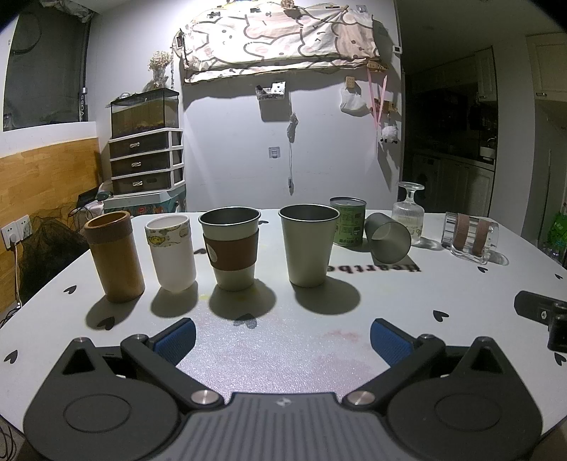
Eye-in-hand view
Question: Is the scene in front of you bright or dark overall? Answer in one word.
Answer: Bright

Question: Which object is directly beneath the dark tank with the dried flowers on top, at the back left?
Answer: A small set of drawers

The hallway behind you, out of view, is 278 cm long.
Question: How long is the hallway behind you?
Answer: The hallway behind you is 278 cm long.

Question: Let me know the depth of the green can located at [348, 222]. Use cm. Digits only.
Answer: 48.7

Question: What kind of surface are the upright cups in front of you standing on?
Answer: A white tabletop

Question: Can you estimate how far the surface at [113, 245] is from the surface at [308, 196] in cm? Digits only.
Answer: 112.6

